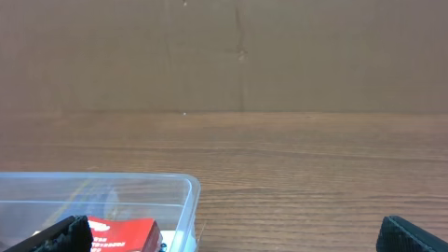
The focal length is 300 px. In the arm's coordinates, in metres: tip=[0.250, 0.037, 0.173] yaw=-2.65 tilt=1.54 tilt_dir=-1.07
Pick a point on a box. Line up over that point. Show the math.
Box: pixel (19, 202)
Where the gripper would land: below the picture
Offset right in the picture ≈ -0.238 m
Offset up in the picture ≈ 0.177 m
Picture right, in the arm's axes = (cos(yaw), sin(yaw)) = (cos(-2.65), sin(-2.65)) = (-0.882, -0.472)
Picture up, in the arm's axes = (-sin(yaw), cos(yaw)) = (0.472, -0.882)
Move = offset right * picture right + offset up * picture up = -0.238 * (-0.882, -0.472) + 0.177 * (0.472, -0.882) = (0.293, -0.044) m
Goal = tip + move = (0.250, 0.037) + (0.293, -0.044) = (0.543, -0.007) m
Length of the move = sqrt(0.293^2 + (-0.044)^2) = 0.296 m
Lined up to begin with (within 0.02 m)? 0.296 >= 0.02, so no
